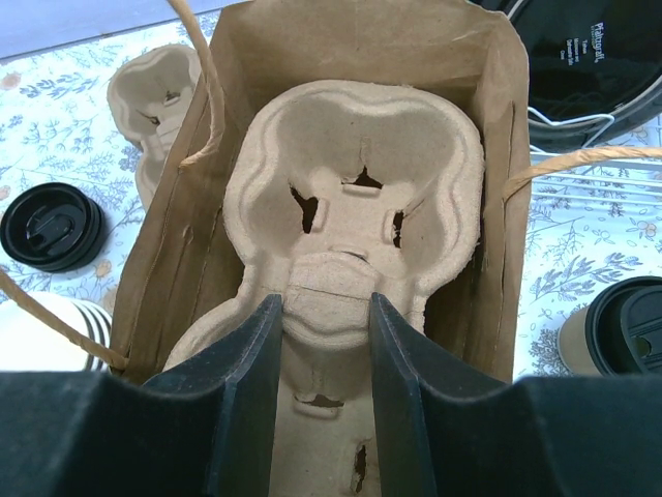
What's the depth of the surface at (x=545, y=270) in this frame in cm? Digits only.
38.4
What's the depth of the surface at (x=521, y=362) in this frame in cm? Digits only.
36.3
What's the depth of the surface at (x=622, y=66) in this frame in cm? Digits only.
31.2
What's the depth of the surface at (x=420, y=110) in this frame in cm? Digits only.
18.4
